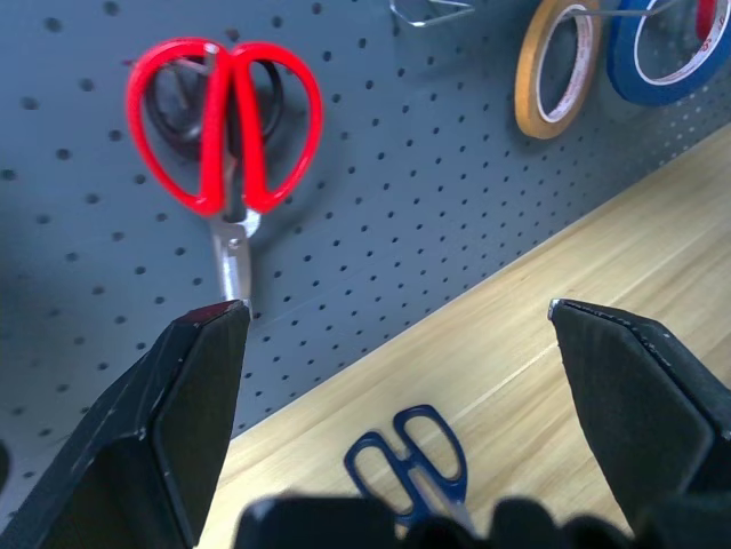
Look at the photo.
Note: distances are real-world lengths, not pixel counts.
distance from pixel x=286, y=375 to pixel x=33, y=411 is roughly 16 cm
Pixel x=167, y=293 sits 27 cm from the camera.
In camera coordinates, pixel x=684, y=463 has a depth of 7 cm.
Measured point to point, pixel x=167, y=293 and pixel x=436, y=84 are 21 cm apart.
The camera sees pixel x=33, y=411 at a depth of 26 cm.
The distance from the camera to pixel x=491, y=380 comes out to 36 cm.
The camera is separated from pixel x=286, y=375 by 36 cm.
